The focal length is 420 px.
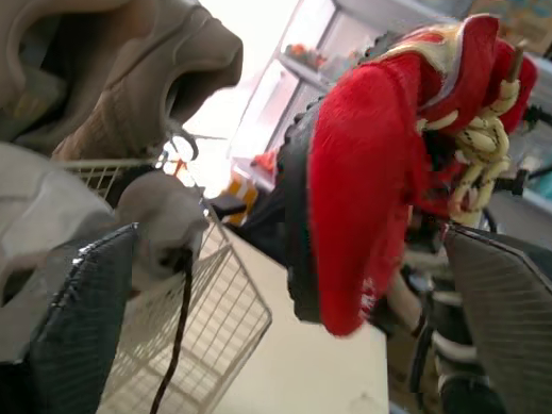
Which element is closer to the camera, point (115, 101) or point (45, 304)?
point (45, 304)

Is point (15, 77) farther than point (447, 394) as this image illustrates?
No

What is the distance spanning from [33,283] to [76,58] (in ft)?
0.56

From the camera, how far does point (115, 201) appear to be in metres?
0.27

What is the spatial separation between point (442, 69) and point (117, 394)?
331mm

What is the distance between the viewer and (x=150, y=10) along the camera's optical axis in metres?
0.18

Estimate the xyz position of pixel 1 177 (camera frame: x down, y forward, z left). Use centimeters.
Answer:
(-1.0, 13.7, 9.4)

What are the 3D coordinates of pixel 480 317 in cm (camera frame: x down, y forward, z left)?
(2.3, 8.8, -4.2)

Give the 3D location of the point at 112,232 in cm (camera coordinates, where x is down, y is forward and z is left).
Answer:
(0.5, 8.9, 3.5)

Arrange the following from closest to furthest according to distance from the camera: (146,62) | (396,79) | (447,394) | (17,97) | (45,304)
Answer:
1. (45,304)
2. (396,79)
3. (17,97)
4. (146,62)
5. (447,394)

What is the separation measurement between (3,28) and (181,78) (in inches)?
5.87

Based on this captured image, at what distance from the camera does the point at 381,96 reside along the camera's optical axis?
0.363 ft

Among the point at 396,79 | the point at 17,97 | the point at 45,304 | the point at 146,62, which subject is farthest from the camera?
the point at 146,62

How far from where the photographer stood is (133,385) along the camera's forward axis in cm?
35.0

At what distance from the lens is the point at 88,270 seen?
0.234 ft

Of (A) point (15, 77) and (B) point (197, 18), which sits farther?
(B) point (197, 18)

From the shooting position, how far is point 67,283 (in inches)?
2.56

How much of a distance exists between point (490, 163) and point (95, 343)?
169mm

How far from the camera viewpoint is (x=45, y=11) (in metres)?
0.15

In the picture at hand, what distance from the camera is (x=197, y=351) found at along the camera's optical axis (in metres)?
0.44

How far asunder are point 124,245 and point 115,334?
0.063 feet

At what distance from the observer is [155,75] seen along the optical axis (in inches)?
10.23

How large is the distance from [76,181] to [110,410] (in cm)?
24.0
